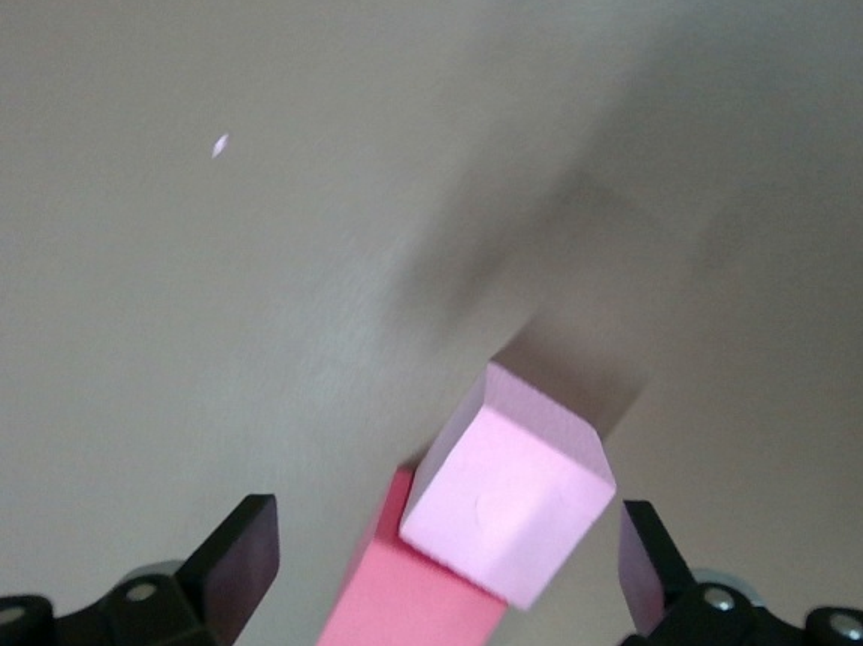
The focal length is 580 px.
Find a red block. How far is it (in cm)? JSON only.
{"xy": [414, 606], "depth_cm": 23.0}
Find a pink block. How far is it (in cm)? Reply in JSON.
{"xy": [511, 484], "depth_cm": 21.7}
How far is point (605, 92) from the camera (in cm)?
24.1
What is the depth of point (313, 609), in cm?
30.0
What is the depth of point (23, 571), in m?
0.300
